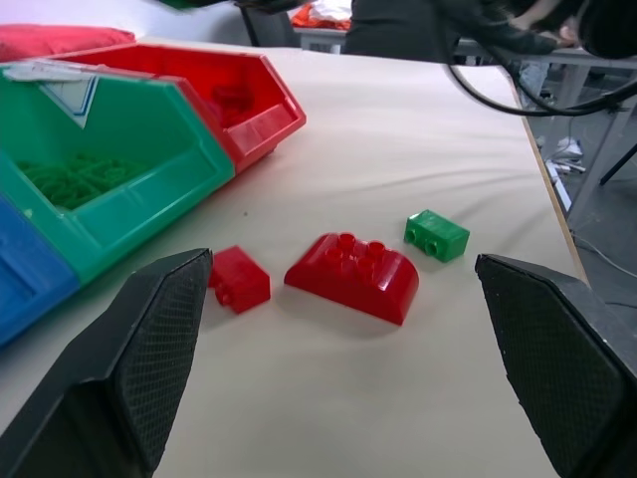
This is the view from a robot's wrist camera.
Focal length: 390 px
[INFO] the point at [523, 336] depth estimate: 0.081 m
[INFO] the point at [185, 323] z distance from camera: 0.082 m
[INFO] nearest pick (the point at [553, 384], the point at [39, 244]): the point at [553, 384]
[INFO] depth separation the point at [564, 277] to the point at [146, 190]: 0.126 m
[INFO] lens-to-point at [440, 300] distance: 0.195 m
